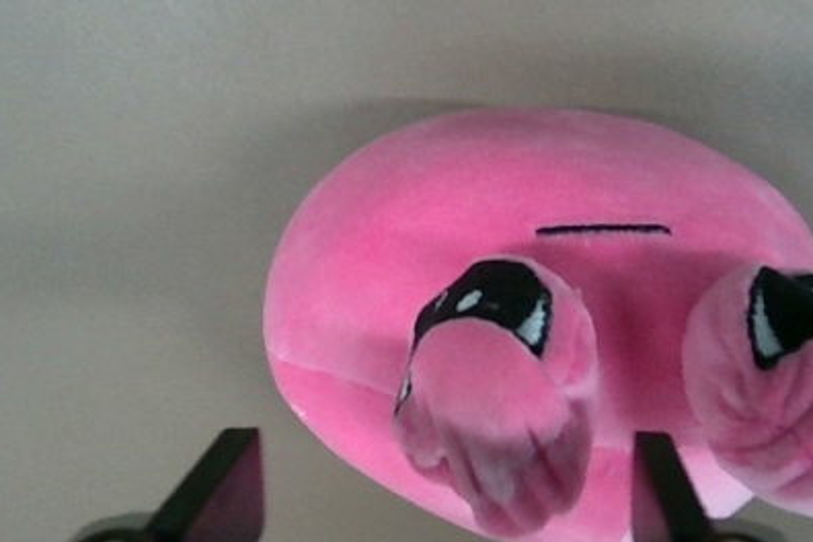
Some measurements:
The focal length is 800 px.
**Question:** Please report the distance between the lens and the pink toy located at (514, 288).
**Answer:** 17.1cm

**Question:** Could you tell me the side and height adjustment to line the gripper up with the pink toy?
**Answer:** 1.4cm to the right, then 4.0cm up

